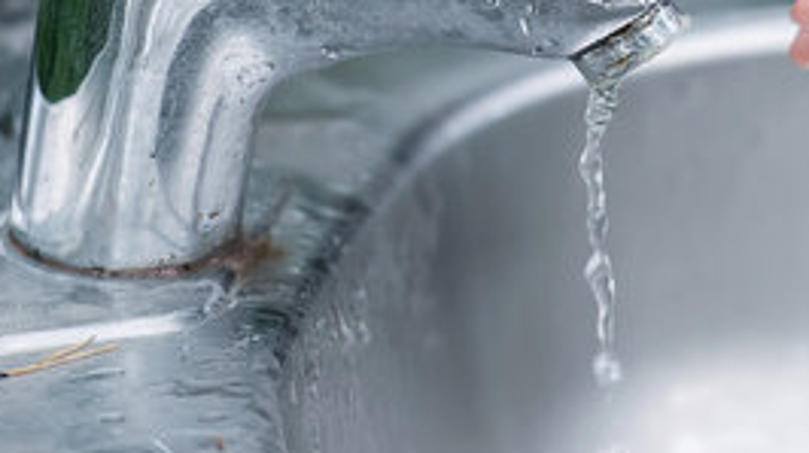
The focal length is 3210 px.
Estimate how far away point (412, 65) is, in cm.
77.4
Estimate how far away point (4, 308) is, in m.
0.66
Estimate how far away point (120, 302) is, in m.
0.67
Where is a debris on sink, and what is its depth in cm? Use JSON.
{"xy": [62, 357], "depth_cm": 64.3}
